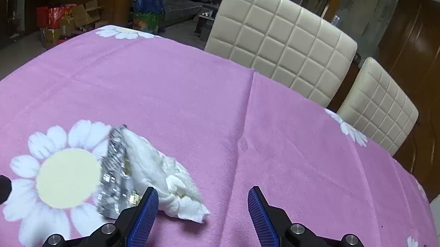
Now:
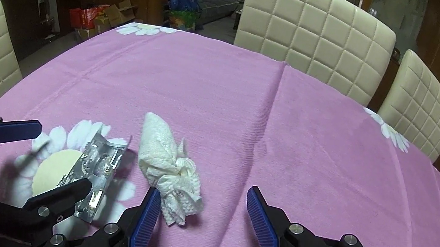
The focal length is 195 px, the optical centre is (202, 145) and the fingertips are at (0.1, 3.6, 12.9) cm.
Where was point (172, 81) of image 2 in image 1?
[160, 85]
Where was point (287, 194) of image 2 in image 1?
[268, 179]
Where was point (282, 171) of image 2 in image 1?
[262, 162]
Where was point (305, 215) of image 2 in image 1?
[284, 196]
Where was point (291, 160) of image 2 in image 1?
[268, 153]
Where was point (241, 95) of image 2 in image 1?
[221, 99]
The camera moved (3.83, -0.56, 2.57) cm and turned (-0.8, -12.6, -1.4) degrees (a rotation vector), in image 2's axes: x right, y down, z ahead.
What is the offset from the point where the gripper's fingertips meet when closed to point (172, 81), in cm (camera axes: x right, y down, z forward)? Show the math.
In image 1: (160, 85)
Lens distortion: small
Corrected for the turn = (160, 85) rotated by (0.8, 12.6, 1.4) degrees = (205, 83)
Disparity in x = 205 - 172 = 33 px
Pixels from centre = 205 - 202 = 3 px
Depth = (focal length * move right - pixels from centre * move ahead) / disparity = (195 * 3.83 - 3 * 2.57) / 33 = (746.85 - 7.71) / 33 = 739.14 / 33 = 22.4 cm
Right of the camera: about -3.7 cm
Down from the camera: about -7.7 cm
Offset = (right, down, depth) - fingertips = (-3.7, -7.7, 22.4) - (0.1, 3.6, 12.9) = (-3.8, -11.3, 9.5) cm
If I closed now, would that point be between the fingertips? no
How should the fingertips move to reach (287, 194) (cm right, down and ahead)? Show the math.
In image 1: (268, 179)
Lens distortion: too large to triangulate
Depth by eye: about 14.9 cm
Right of the camera: about 7.1 cm
Down from the camera: about 4.2 cm
Offset = (right, down, depth) - fingertips = (7.1, 4.2, 14.9) - (0.1, 3.6, 12.9) = (7.0, 0.6, 2.0) cm
If I closed now, would that point be between the fingertips? no
